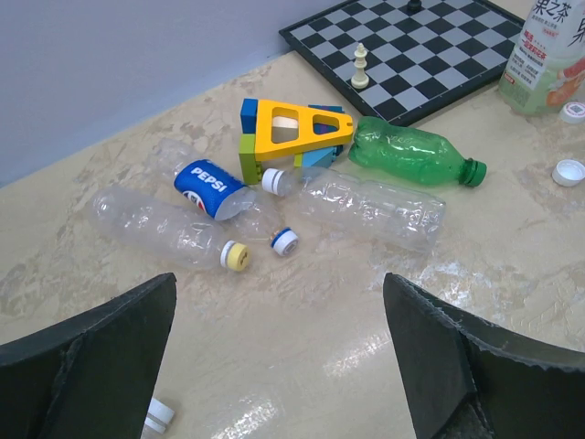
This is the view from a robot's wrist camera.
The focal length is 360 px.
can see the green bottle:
yes
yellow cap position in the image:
(x=235, y=255)
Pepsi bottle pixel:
(x=212, y=187)
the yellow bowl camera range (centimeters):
not in frame
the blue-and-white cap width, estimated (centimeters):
3.1
